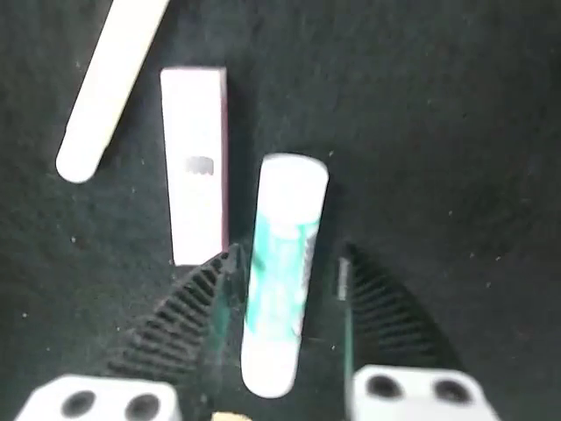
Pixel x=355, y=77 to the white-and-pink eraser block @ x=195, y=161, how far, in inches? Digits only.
2.2
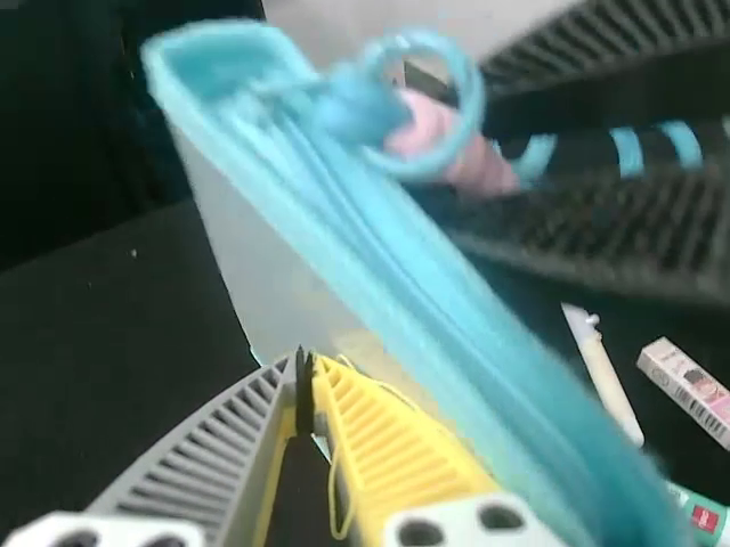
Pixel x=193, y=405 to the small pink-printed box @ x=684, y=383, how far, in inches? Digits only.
11.6
